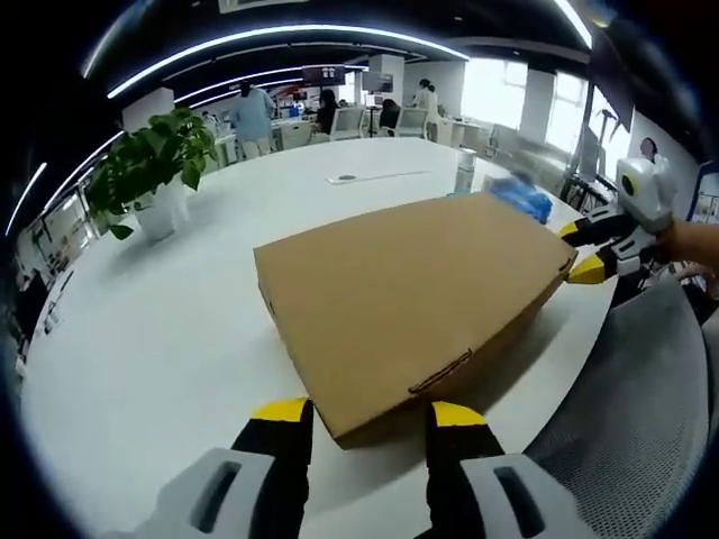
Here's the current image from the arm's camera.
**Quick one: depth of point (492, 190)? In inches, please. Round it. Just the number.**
18

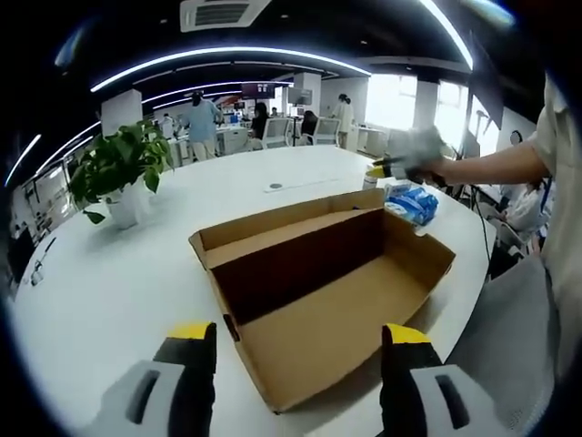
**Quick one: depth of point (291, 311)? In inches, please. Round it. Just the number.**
10

